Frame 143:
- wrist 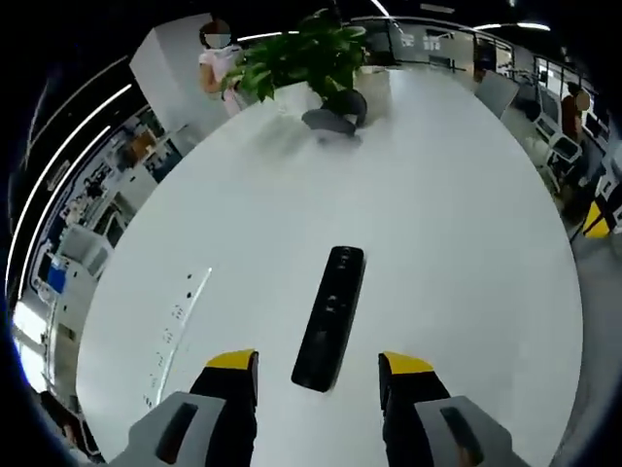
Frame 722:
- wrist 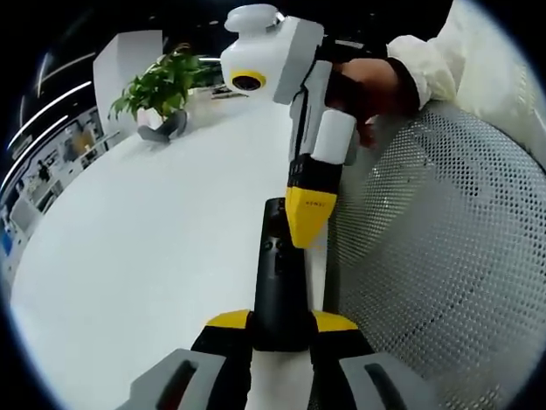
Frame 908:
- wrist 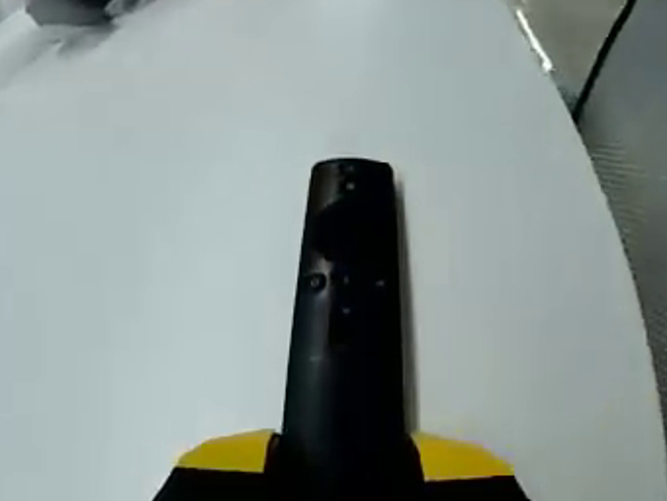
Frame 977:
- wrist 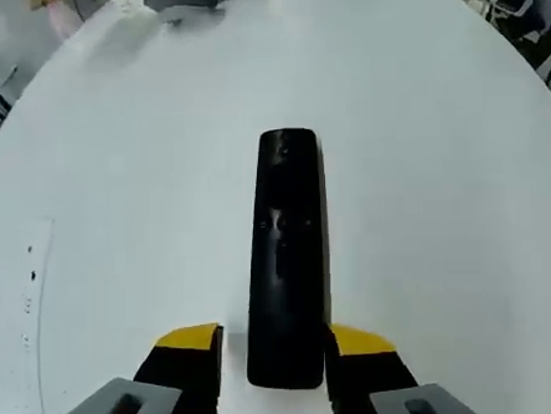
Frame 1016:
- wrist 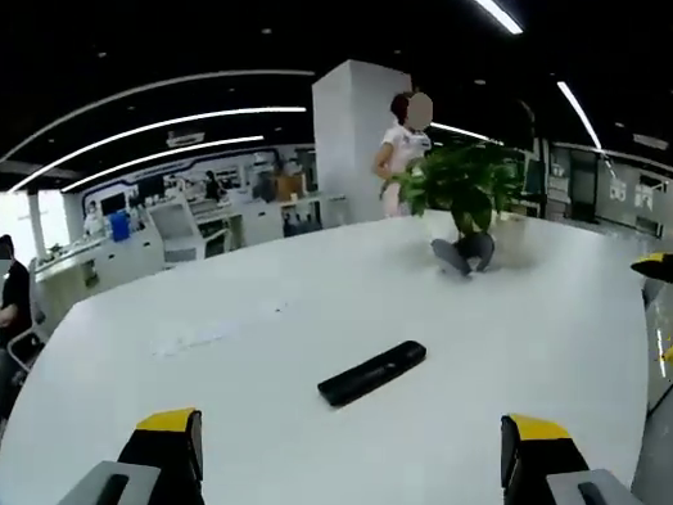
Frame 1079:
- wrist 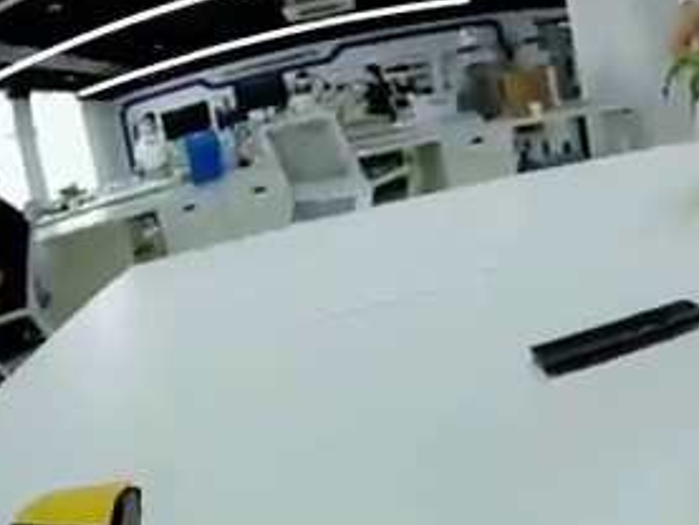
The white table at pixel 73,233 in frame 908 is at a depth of 19.6 centimeters.
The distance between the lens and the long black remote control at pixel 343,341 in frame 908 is 12.2 centimeters.
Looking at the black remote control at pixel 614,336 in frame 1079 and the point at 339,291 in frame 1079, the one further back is the point at 339,291 in frame 1079.
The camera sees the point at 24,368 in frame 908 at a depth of 15.1 centimeters.
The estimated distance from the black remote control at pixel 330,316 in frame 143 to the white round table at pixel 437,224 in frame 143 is 17.4 centimeters.
